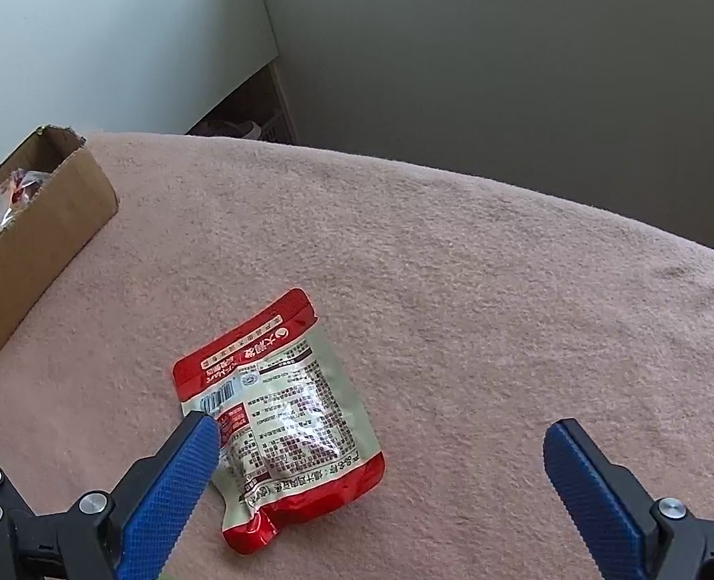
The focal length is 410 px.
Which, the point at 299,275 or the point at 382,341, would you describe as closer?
the point at 382,341

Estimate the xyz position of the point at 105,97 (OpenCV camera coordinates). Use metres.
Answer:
(-0.340, -0.260, 0.431)

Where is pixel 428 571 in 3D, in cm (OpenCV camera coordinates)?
(2.4, 9.9, 11.8)

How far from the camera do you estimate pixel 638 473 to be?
0.12 meters

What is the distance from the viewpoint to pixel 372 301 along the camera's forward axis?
0.19 meters

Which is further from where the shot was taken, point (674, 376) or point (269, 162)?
point (269, 162)

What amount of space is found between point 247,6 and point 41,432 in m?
0.70

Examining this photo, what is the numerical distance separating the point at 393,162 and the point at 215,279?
125 mm

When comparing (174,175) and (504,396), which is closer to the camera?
(504,396)

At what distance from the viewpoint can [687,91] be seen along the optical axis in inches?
15.46

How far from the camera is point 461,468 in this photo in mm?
138

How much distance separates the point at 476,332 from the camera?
0.554 feet

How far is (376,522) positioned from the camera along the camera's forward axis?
132 mm

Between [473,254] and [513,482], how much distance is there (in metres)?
0.11

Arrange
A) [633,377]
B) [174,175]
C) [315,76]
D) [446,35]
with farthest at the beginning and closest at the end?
[315,76] → [446,35] → [174,175] → [633,377]

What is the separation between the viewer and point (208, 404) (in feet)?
0.54

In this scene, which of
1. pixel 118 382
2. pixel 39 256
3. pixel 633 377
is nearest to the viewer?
pixel 633 377

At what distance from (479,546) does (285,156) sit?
24.7cm

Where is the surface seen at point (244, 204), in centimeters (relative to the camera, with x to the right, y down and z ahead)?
(-6.9, -5.2, 24.2)

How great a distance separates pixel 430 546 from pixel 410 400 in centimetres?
5.8

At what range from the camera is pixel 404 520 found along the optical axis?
13.1cm

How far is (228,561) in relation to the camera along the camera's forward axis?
0.13 m

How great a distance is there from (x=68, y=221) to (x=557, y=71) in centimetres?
62.3
